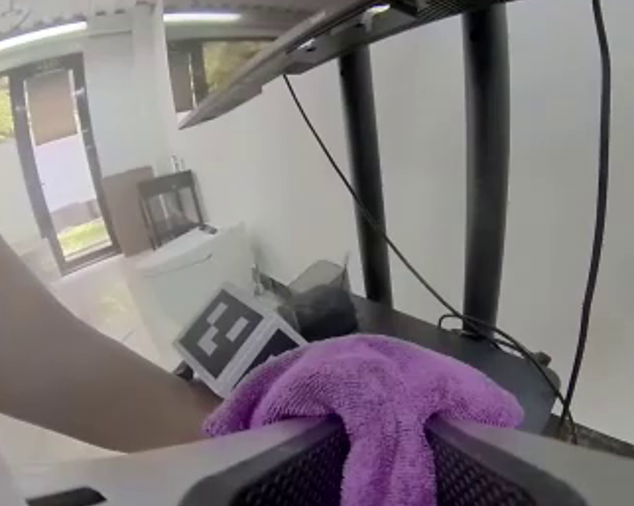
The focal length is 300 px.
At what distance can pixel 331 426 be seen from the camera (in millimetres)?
92

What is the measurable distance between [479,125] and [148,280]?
5.118 ft

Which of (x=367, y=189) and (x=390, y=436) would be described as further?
(x=367, y=189)

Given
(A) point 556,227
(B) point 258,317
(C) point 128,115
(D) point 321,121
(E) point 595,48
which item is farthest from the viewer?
(C) point 128,115

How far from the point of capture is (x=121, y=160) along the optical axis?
9.886ft

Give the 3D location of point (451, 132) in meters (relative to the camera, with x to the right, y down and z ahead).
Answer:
(0.328, -0.309, 0.668)

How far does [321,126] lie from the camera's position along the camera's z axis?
1049 mm

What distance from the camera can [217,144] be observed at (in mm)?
1883

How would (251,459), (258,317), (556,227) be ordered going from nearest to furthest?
1. (251,459)
2. (258,317)
3. (556,227)

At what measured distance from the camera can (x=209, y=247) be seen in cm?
158.8

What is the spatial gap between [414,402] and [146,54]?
12.862ft

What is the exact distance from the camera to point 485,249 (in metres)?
0.313

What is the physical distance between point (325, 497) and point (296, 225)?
4.424 ft

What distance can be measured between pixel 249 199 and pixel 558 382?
5.560ft

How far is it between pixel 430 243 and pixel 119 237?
3.413 metres

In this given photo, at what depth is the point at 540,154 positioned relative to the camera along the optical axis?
0.511m

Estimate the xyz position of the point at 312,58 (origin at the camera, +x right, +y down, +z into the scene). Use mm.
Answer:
(-13, -207, 292)

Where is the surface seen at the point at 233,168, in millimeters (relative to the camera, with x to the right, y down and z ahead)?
(-509, -500, 1788)

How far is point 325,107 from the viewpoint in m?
0.999

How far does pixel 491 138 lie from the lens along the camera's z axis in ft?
0.879

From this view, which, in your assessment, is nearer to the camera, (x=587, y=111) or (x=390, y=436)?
(x=390, y=436)

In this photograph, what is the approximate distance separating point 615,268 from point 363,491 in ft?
2.336

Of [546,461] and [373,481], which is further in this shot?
[373,481]
